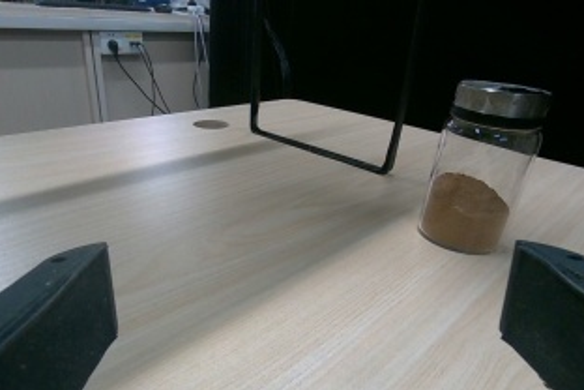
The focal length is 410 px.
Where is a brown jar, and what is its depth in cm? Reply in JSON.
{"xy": [481, 167], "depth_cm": 25.7}
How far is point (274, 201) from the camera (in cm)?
34.1
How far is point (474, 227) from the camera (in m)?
0.273
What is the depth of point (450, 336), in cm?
20.5
